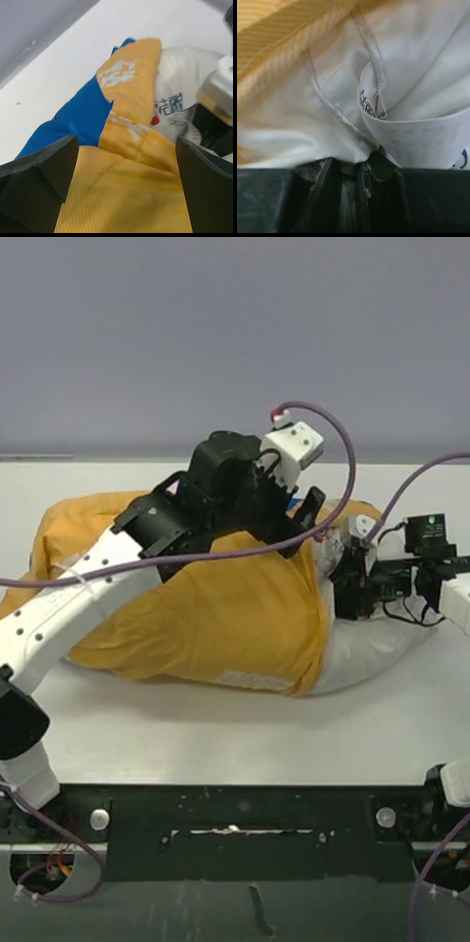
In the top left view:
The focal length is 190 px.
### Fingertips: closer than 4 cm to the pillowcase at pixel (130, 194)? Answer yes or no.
no

